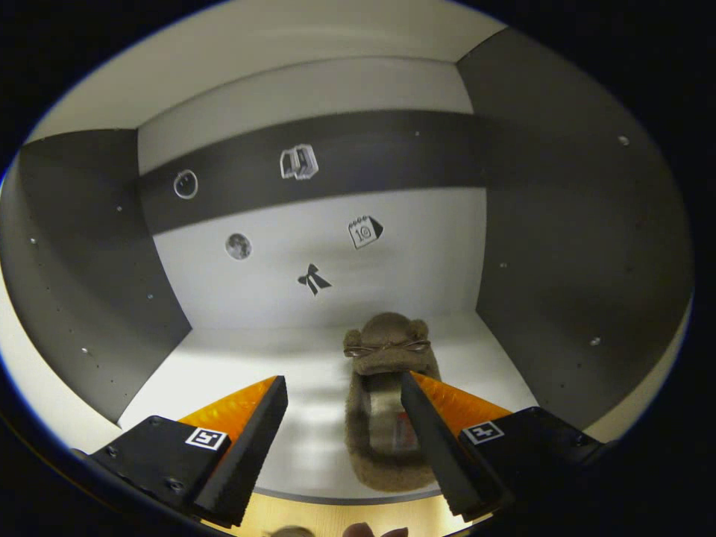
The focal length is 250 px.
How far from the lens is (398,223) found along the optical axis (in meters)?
0.30

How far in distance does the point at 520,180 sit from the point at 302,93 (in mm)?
276

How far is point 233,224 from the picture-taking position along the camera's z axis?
11.47 inches

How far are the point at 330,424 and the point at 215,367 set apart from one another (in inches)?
7.45

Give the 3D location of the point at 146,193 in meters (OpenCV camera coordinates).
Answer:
(-0.331, -0.141, 0.250)

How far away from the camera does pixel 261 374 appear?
0.25 m

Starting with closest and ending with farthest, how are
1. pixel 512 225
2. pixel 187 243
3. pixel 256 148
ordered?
pixel 512 225 → pixel 256 148 → pixel 187 243

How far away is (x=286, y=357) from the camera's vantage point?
0.28 m

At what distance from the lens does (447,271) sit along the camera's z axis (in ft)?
1.06

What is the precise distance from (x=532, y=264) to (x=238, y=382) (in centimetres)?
35.6

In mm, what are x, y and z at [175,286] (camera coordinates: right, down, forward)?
(-315, 34, 327)

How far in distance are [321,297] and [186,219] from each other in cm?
24.7

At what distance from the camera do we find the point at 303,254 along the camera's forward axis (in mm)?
313

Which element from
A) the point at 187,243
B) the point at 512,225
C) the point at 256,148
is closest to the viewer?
the point at 512,225

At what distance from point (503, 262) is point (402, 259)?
0.13 meters

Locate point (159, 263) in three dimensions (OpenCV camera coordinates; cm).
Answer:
(-33.1, -1.2, 30.0)

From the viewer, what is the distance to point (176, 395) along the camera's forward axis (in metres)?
0.20

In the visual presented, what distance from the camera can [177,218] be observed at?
277 mm

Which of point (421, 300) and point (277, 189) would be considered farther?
point (421, 300)

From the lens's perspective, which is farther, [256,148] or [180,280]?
[180,280]

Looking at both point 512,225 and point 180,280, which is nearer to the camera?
point 512,225

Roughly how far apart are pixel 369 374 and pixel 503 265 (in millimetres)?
205

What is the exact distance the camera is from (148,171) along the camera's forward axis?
236mm
